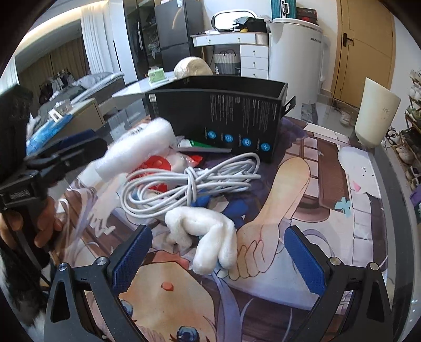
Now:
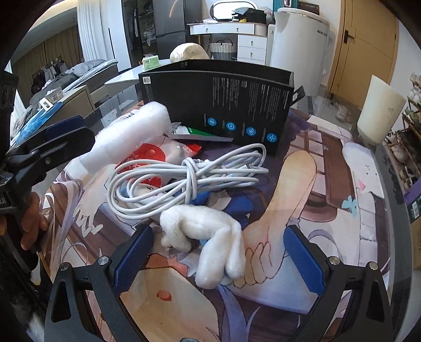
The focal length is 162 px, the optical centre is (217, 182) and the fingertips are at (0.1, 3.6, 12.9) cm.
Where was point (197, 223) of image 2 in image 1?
[196, 221]
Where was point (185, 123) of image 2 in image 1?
[188, 136]
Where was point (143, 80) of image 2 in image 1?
[149, 98]
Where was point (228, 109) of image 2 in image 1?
[225, 123]
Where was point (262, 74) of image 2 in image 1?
[255, 90]
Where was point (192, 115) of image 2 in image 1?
[194, 128]
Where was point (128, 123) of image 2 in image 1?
[137, 138]
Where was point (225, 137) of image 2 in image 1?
[224, 148]
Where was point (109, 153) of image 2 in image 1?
[121, 163]
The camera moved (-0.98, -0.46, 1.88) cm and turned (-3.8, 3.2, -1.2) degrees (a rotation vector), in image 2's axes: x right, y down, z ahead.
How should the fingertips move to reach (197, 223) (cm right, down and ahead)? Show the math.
Same point in image 1: (196, 221)
Lens distortion: small
Corrected for the turn = (196, 221) rotated by (3.8, -3.2, 1.2) degrees = (186, 210)
Disparity in y = 210 − 223 = -13 px
Pixels from centre = 210 − 182 = 28 px
Depth = (focal length × move down − pixels from centre × move ahead) ÷ disparity = (162 × (-0.46) − 28 × 1.88) ÷ (-13) = (-74.52 − 52.64) ÷ (-13) = -127.16 ÷ (-13) = 9.8 cm
Right of the camera = (x − centre x) × depth ÷ focal length = (197 − 217) × 9.8 ÷ 162 = -1.2 cm
Down from the camera = (y − centre y) × depth ÷ focal length = (223 − 182) × 9.8 ÷ 162 = 2.5 cm
From the fingertips = (right, down, depth) − fingertips = (-1.2, 2.5, 9.8) − (0.1, 3.6, 12.9) = (-1.3, -1.1, -3.1) cm
Between the fingers? no
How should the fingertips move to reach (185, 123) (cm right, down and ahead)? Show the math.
Same point in image 1: (188, 136)
Lens distortion: small
Corrected for the turn = (188, 136) rotated by (3.8, -3.2, 1.2) degrees = (179, 123)
Disparity in x = 179 − 185 = -6 px, too small to triangulate
Depth ≈ 18.1 cm
Right of the camera ≈ -3.8 cm
Down from the camera ≈ -7.0 cm
From the fingertips = (right, down, depth) − fingertips = (-3.8, -7.0, 18.1) − (0.1, 3.6, 12.9) = (-3.9, -10.6, 5.2) cm
Between the fingers? no
